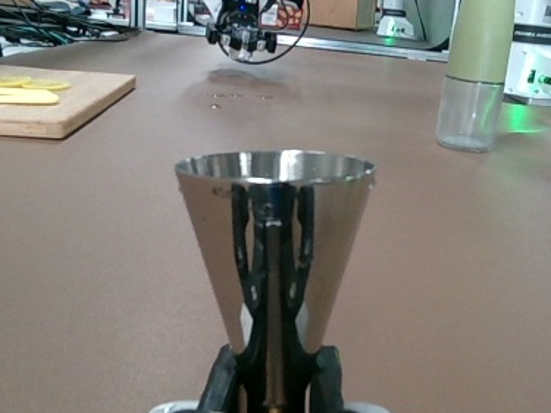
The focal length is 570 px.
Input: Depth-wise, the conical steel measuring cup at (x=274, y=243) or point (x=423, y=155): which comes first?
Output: It's the conical steel measuring cup at (x=274, y=243).
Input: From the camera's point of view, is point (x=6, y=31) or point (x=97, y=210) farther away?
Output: Point (x=6, y=31) lies farther out.
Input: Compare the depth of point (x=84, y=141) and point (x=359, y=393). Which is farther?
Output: It would be point (x=84, y=141).
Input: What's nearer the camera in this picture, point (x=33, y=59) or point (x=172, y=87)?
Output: Point (x=172, y=87).
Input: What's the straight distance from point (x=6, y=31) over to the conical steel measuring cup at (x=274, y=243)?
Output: Around 1386 mm, point to point.
